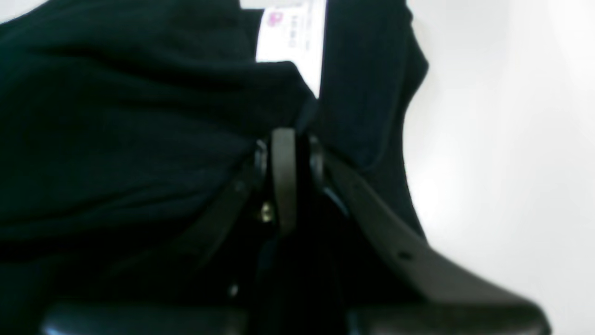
How far is point <513, 174> from where the picture was taken?
A: 503mm B: 120mm C: 193mm D: 312mm
B
How far does point <459, 17> lie from the point of view of this shot?
A: 138mm B: 77mm
A
Give me the range from the camera to point <434, 44>.
A: 133mm B: 81mm
A
what is distance of point <568, 171> to the camera
A: 59mm B: 121mm
B
Please compare point <553, 23> and point <581, 199> and say which is nearer to the camera.
A: point <553, 23> B: point <581, 199>
B
What distance separates point <498, 63> from the camera?
A: 132mm B: 94mm
A
What is the distance between point <498, 63> and point <513, 174>, measured point to point?
A: 59mm B: 325mm C: 104mm D: 184mm
A
